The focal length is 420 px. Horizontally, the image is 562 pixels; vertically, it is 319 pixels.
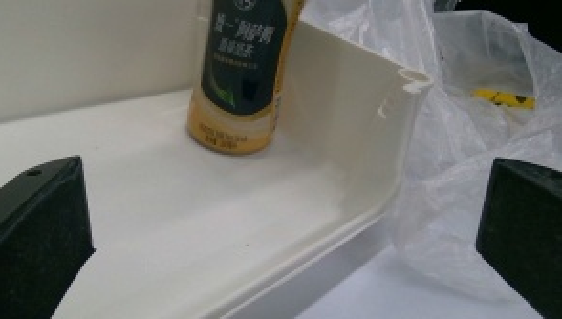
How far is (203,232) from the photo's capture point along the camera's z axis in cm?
20.9

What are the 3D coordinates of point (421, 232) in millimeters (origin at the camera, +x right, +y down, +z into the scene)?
(79, 41, 244)

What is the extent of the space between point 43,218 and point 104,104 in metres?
0.238

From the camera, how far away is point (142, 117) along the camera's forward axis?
28.5 cm

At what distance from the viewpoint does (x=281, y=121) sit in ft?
0.994

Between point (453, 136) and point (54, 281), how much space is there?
258mm

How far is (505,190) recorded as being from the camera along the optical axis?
0.090 m

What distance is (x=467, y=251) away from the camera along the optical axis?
23.7cm

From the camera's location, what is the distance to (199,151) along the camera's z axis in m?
0.266

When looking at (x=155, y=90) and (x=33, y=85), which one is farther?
(x=155, y=90)

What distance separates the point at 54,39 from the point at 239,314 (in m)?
0.197

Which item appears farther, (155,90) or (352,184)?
(155,90)

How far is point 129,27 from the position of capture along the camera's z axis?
27.7 cm

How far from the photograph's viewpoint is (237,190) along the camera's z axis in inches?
9.54

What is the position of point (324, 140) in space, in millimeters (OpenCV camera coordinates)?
(28, -13, 282)

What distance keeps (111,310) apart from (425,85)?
18.3 centimetres

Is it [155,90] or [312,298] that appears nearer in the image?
[312,298]

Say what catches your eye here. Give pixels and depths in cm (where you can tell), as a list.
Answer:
- bottle (247, 42): 23.6 cm
- bag (505, 109)
